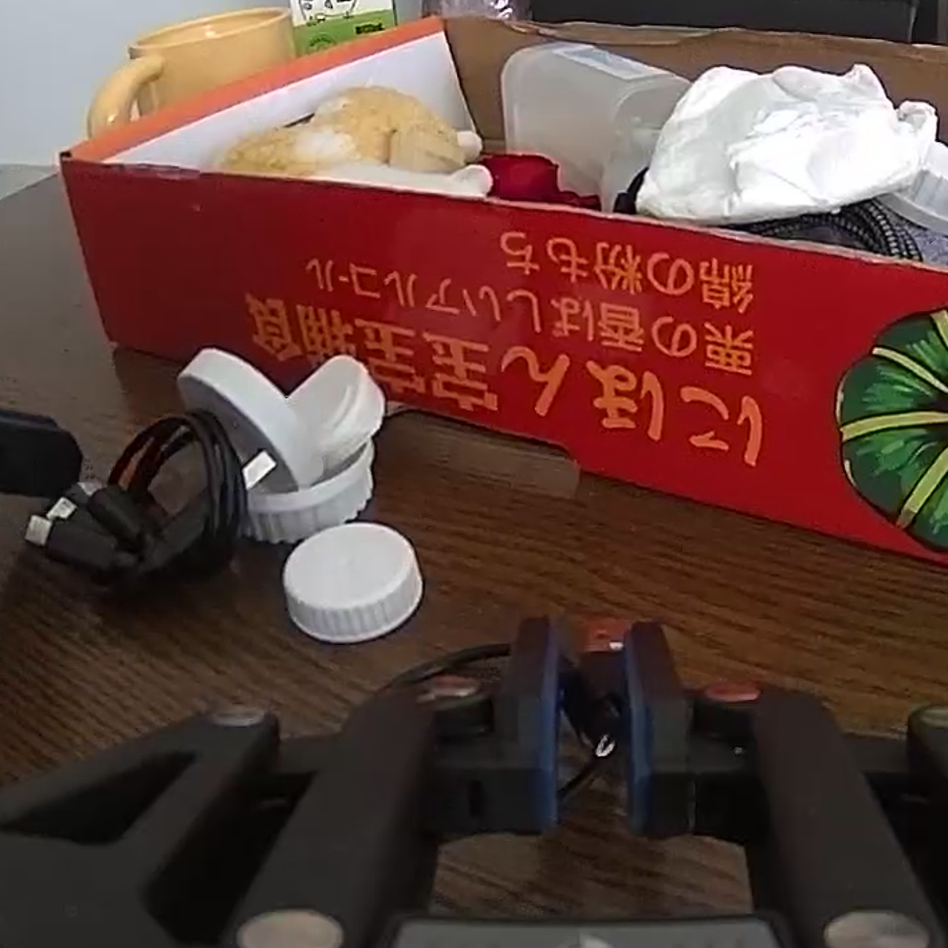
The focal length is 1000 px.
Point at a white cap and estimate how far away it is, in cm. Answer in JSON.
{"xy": [351, 582], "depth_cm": 20.2}
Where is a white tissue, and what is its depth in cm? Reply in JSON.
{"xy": [790, 141], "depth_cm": 24.2}
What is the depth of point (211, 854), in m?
0.069
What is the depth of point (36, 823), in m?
0.066
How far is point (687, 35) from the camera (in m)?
0.401
